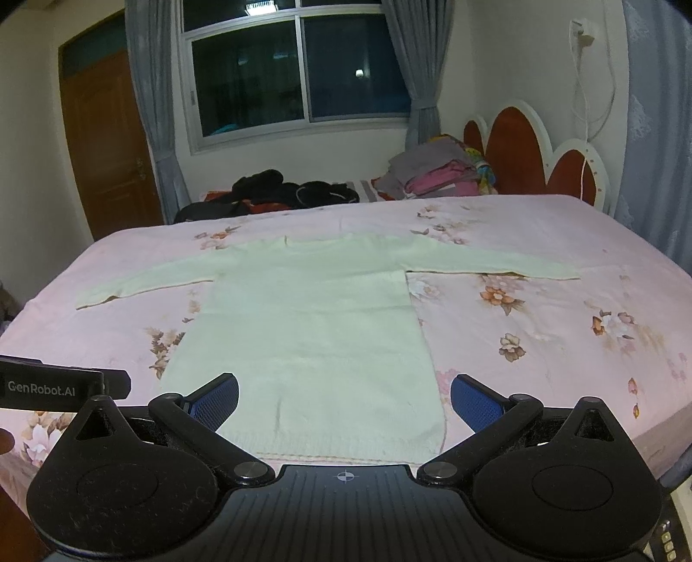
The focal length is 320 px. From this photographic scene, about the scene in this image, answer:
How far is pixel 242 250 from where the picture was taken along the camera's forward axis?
0.728 m

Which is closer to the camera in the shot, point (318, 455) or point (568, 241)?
point (318, 455)

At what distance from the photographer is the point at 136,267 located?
70.1 centimetres

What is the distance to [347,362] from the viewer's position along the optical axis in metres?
0.418

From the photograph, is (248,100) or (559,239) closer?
(559,239)

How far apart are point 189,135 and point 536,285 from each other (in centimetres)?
238.8

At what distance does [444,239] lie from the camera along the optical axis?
0.721 meters

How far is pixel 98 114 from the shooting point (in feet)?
5.495

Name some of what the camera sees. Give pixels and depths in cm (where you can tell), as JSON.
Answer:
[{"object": "window", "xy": [299, 69]}, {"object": "brown door", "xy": [108, 143], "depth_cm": 182.4}]

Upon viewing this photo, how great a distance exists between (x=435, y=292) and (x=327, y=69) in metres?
2.091

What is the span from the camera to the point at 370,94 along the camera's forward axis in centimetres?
198.2

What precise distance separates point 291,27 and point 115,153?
5.413ft

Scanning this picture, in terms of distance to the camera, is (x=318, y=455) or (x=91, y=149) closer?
(x=318, y=455)

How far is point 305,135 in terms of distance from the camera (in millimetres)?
2073

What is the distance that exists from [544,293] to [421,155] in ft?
5.217

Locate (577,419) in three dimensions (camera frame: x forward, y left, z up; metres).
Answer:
(0.066, -0.062, -0.033)

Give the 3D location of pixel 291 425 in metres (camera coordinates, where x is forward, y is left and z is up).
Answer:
(0.336, 0.061, -0.141)

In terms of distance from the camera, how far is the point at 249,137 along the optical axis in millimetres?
2048
